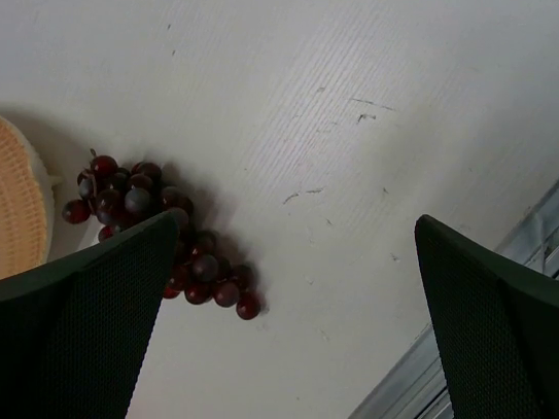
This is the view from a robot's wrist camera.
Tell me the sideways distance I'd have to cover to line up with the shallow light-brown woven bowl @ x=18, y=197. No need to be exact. Left by 0.30 m.
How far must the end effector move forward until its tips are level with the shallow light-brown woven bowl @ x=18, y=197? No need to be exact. 0.16 m.
